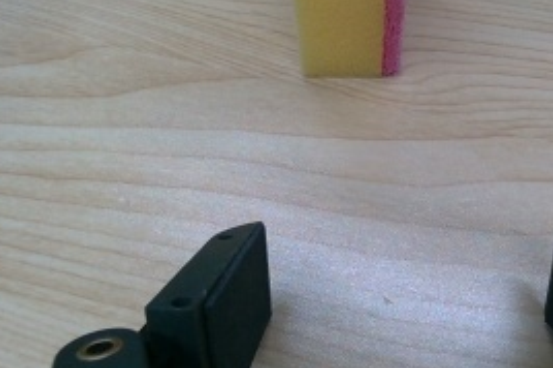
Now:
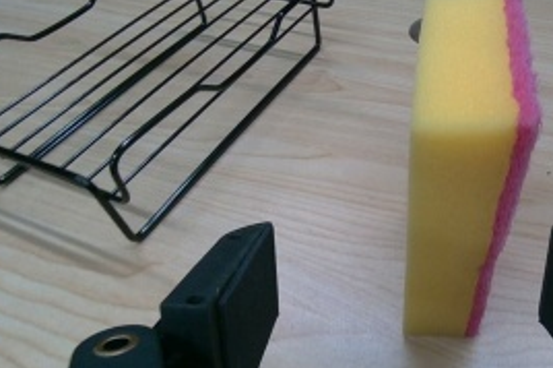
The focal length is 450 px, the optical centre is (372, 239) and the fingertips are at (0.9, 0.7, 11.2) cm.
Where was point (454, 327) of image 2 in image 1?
[366, 71]
